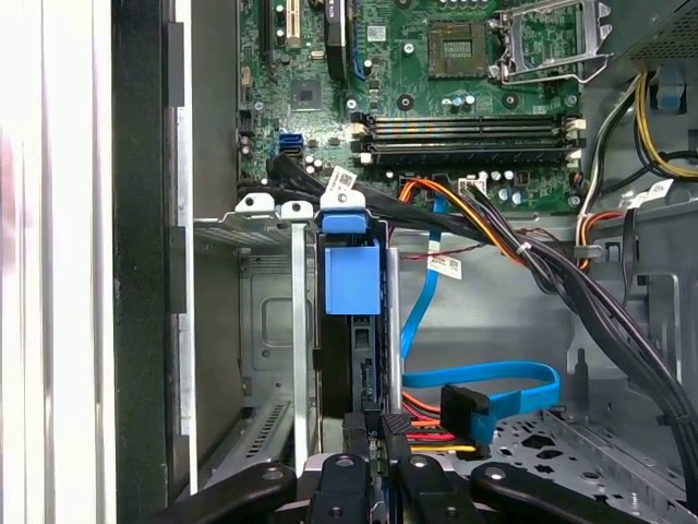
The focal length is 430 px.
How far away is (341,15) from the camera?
24.3 centimetres

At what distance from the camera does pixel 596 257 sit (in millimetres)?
277

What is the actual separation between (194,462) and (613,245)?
0.860ft

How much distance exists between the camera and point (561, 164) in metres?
0.309

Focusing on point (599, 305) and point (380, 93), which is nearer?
point (599, 305)

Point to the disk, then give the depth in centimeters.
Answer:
[351,278], 16.8 centimeters

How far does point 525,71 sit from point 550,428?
0.249 m

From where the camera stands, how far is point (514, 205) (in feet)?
1.008

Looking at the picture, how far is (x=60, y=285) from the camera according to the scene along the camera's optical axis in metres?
0.333

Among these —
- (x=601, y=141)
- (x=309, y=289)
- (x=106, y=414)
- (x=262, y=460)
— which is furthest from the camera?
(x=106, y=414)

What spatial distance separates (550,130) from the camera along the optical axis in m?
0.302

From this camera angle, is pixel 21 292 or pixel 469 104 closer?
pixel 469 104

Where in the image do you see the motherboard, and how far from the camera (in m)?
(458, 98), 0.304 m

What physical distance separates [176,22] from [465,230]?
0.181 m

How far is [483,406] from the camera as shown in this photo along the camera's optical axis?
0.481 ft

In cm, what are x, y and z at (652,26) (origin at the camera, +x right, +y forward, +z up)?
(17.6, 24.7, 13.9)

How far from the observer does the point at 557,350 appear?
0.324 m

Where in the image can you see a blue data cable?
[513,369]

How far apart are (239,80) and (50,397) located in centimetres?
28.1

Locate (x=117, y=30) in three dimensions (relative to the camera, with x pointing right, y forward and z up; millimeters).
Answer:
(-83, 154, 86)
